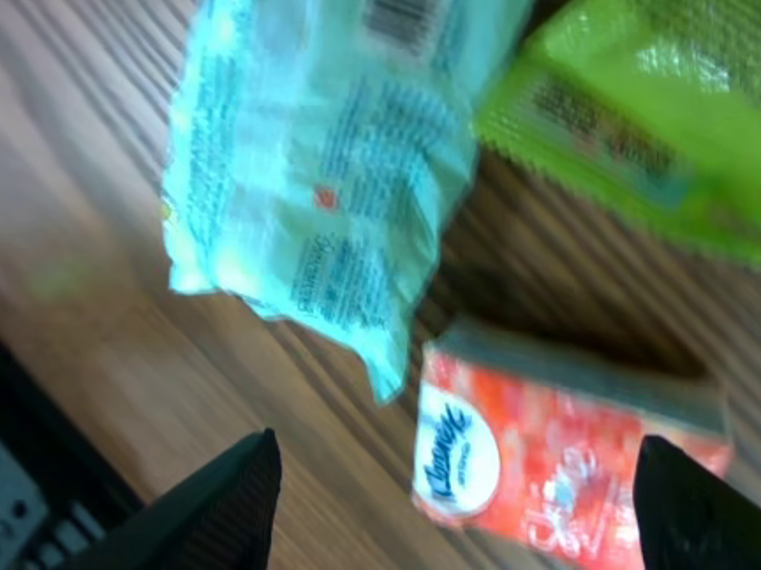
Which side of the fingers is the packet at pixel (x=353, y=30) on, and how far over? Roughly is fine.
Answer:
1 inch to the left
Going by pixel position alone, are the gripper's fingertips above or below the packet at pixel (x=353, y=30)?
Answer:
below
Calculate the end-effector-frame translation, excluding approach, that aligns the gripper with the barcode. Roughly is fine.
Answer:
0 inches to the left, 3 inches up
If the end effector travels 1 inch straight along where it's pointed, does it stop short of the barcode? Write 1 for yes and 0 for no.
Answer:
1
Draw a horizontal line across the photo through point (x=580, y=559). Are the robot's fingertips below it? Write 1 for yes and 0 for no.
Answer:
0
